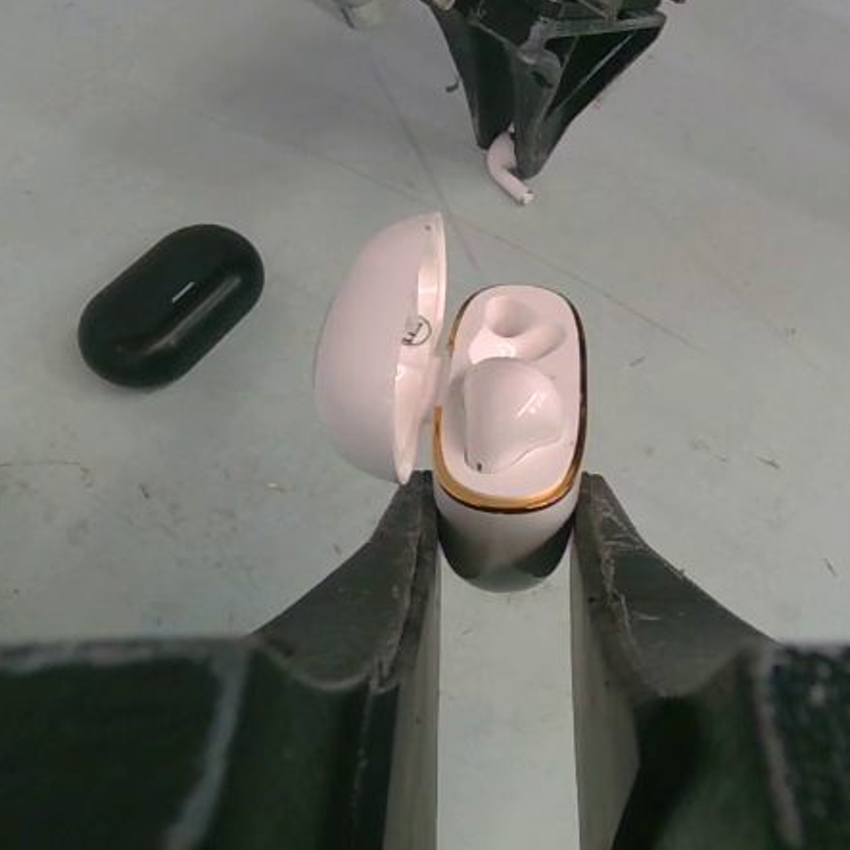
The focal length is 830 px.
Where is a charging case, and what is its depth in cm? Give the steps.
Pixel: (494, 380)
Edges: (352, 271), (575, 501)
Size in the image = √((575 − 352)² + (501 − 271)²) = 320 px
Real size ≈ 4.6 cm
Distance from the camera = focal length × real size ÷ size in the image = 830 × 4.6 ÷ 320 = 11.9 cm
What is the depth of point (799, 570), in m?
0.262
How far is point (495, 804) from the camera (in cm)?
21.8
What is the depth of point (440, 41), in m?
0.383
